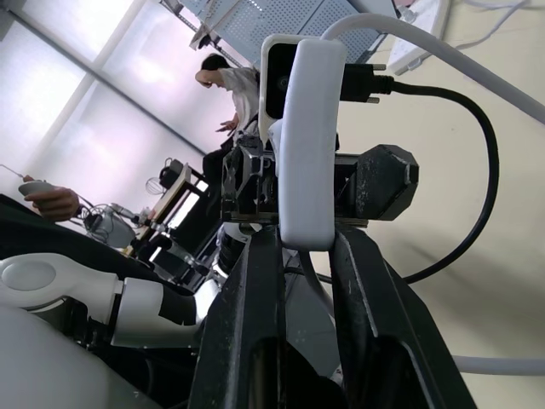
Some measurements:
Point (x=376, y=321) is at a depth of 0.06 m.
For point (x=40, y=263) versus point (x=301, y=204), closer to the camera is point (x=301, y=204).
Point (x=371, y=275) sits 0.07 m from the camera.
